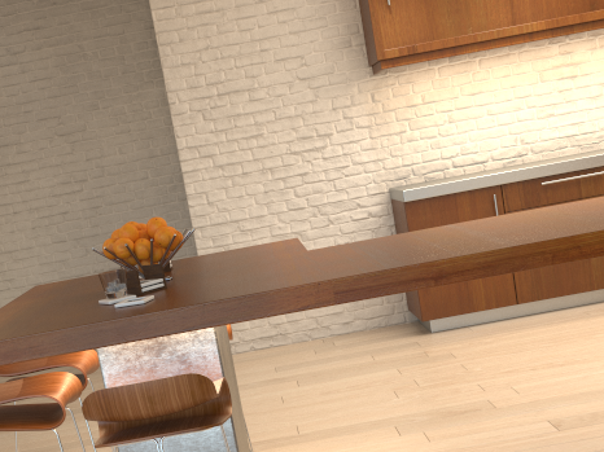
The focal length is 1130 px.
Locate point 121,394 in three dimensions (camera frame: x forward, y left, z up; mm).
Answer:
(2897, 471, -438)

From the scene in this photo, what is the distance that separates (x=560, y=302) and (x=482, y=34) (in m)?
1.72

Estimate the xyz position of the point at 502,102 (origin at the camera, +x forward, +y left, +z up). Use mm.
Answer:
(7626, -1305, 786)

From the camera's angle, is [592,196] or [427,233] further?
[592,196]

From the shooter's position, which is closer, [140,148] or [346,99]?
[346,99]

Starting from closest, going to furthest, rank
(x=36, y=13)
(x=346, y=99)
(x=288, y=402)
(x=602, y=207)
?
(x=602, y=207) < (x=288, y=402) < (x=346, y=99) < (x=36, y=13)

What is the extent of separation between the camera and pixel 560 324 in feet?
22.0

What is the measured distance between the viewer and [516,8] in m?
7.21

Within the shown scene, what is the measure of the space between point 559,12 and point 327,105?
1.54 metres

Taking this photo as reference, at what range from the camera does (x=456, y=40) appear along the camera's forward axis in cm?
713

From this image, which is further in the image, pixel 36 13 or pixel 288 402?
pixel 36 13

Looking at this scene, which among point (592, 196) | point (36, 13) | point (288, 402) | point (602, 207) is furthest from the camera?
point (36, 13)

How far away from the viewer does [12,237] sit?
902 cm

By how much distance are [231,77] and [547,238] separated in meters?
4.59

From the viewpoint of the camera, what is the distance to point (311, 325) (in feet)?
25.1

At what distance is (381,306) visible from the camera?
7.66 meters

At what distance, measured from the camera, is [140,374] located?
344 centimetres

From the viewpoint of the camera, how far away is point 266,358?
728cm

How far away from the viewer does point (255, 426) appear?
17.9ft

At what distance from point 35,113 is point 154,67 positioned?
1001 millimetres

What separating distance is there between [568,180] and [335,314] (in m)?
1.74

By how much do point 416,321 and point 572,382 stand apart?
246 cm

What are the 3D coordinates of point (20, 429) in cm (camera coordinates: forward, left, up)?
(349, 89, -64)
